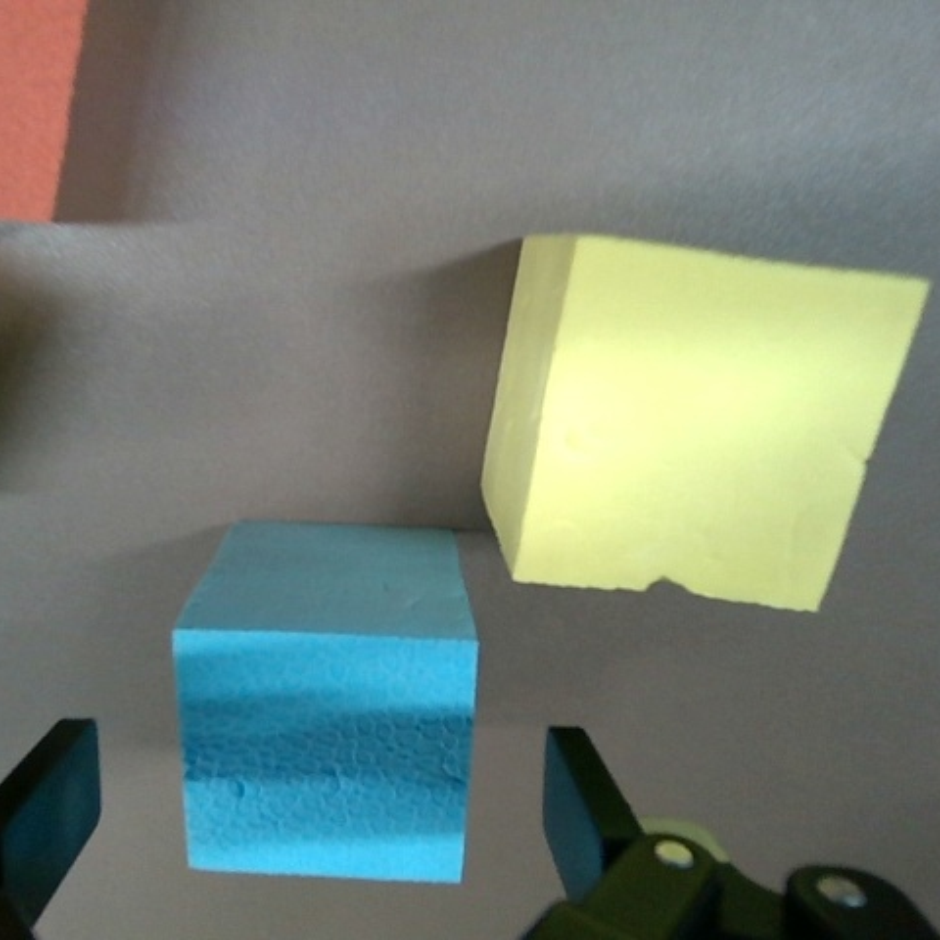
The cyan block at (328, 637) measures 5.8 centimetres across.
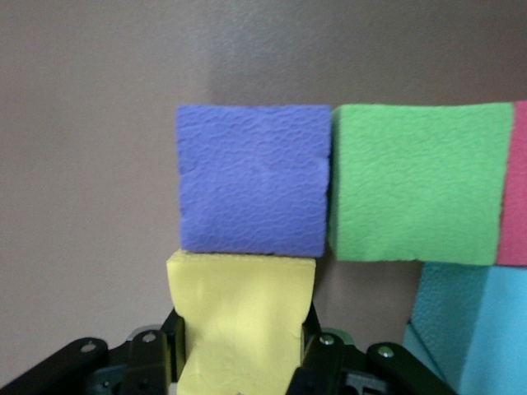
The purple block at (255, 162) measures 5.6 centimetres across.
